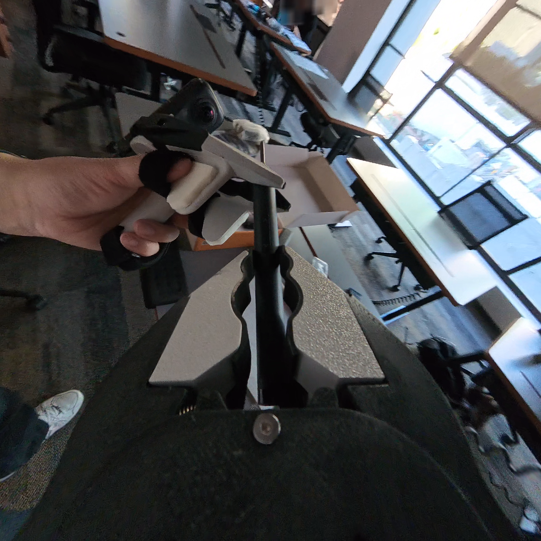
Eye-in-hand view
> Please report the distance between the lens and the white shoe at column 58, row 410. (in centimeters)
Estimated at 82.1 cm.
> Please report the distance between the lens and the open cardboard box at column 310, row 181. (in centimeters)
Estimated at 97.8 cm.
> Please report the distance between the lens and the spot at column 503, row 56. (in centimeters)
Estimated at 249.0 cm.
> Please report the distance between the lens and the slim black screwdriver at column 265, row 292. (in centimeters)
Estimated at 13.5 cm.
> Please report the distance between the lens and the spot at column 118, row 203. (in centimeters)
Estimated at 17.6 cm.
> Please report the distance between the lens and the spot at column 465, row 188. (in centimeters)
Estimated at 292.2 cm.
